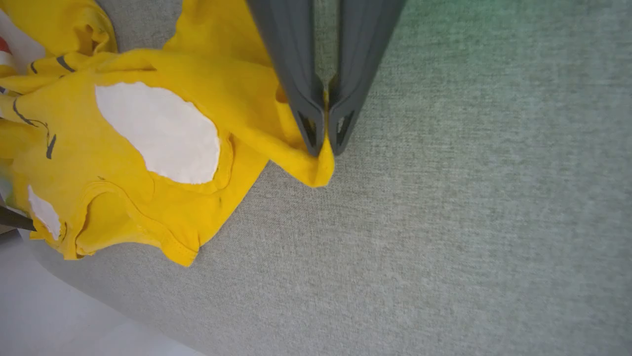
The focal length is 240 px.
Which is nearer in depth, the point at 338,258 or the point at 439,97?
the point at 439,97

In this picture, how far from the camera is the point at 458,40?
87 millimeters

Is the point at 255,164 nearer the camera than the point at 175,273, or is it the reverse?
the point at 255,164

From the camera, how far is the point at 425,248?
116 millimeters

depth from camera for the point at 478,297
116 millimeters

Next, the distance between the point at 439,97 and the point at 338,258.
92 millimeters

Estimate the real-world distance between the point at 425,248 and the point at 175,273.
198 millimeters

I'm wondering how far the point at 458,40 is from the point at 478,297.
115 millimeters

